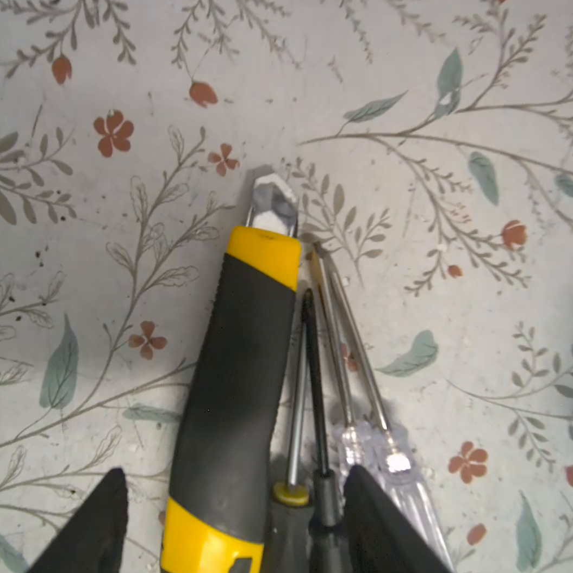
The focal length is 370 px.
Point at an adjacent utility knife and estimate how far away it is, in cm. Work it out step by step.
Pixel: (218, 478)
Endpoints: (191, 384), (279, 396)
Apparent size = sqrt((279 - 191)^2 + (396 - 384)^2) = 89 px
True size ≈ 3.4 cm
Distance = focal length * true size / apparent size = 370 * 3.4 / 89 = 14.1 cm
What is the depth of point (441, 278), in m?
0.157
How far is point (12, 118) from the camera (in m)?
0.146
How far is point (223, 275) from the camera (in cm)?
14.2
